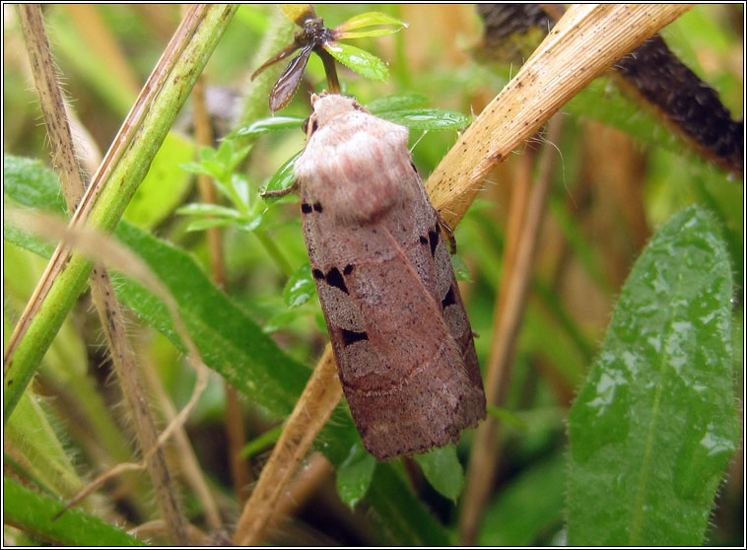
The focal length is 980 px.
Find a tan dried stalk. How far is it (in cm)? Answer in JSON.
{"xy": [98, 272], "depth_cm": 5.3}
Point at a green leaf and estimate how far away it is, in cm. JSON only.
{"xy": [212, 324], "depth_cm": 5.9}
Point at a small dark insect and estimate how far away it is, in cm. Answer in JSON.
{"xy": [300, 62], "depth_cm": 5.2}
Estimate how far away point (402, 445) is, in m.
0.053
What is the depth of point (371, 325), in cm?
5.3
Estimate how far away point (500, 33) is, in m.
0.063
